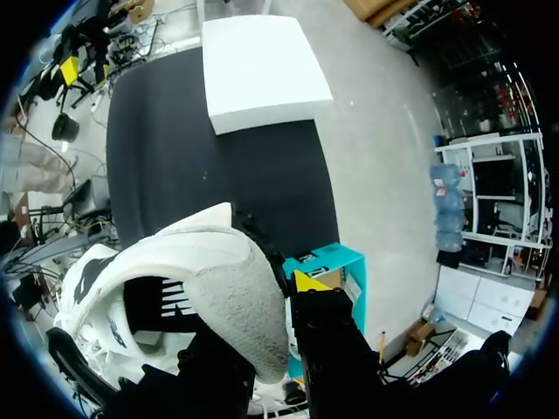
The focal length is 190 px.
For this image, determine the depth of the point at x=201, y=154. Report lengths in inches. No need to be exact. It's roughly 19 inches from the lens.
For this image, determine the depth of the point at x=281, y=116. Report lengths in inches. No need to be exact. It's roughly 18 inches from the lens.
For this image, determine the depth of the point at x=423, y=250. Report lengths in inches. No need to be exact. It's roughly 69 inches from the lens.
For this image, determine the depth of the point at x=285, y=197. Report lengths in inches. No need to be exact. It's roughly 21 inches from the lens.
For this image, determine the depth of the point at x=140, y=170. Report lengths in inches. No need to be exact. It's roughly 17 inches from the lens.
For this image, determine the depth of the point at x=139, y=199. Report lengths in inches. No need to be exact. It's roughly 17 inches from the lens.
